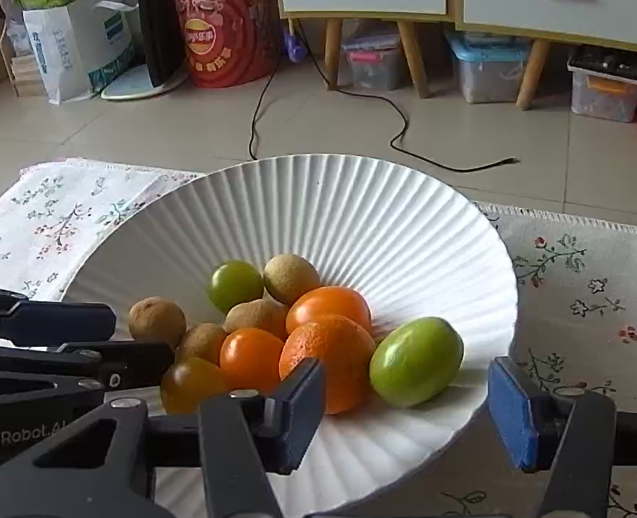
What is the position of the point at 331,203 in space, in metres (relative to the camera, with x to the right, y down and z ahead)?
(0.006, -0.029, 0.282)

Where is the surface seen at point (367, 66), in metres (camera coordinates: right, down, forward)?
(0.101, -0.424, 1.130)

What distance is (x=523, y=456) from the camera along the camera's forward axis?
0.091 meters

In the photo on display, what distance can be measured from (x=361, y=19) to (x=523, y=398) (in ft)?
3.665

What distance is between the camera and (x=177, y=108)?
49.60 inches

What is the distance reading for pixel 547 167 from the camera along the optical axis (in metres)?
0.884

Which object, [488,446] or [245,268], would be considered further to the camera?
[245,268]

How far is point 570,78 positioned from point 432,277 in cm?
98.9

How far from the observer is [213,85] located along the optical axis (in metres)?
1.301

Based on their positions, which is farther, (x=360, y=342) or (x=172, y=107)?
(x=172, y=107)

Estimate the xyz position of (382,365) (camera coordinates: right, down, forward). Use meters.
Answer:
(0.020, 0.034, 0.169)

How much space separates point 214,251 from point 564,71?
99.3cm

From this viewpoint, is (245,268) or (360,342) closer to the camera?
(360,342)

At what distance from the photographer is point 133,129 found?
1.223m

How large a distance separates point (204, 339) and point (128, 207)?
0.172 metres

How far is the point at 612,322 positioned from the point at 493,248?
0.254ft

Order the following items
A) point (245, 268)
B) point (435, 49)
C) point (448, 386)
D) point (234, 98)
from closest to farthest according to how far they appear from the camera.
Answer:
point (448, 386)
point (245, 268)
point (435, 49)
point (234, 98)

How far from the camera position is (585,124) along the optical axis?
3.170 ft

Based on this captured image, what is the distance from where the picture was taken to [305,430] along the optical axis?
4.26 inches

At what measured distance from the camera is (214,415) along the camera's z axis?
90 mm

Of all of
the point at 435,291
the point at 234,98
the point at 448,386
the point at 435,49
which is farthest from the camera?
the point at 234,98

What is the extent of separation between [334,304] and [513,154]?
2.664 ft

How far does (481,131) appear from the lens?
3.272ft
